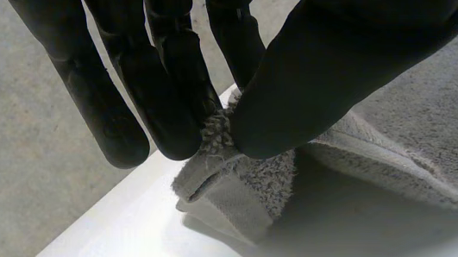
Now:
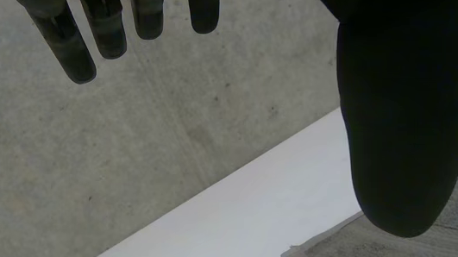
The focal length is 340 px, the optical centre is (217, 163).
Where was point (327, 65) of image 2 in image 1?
out of view
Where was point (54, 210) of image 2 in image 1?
[63, 151]
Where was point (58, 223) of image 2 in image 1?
[69, 163]
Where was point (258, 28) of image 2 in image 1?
out of view
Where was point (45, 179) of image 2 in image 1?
[47, 123]
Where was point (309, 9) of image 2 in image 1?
out of view
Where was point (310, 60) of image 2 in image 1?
out of view
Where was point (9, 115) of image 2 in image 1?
out of view
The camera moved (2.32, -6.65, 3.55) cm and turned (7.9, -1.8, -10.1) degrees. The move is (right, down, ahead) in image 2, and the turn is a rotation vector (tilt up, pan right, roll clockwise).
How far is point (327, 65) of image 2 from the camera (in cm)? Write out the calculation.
Match in image 1: out of view, so can't triangulate
Depth by eye: about 80.8 cm
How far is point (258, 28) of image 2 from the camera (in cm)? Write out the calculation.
Match in image 1: out of view, so can't triangulate
Depth by eye: about 73.0 cm
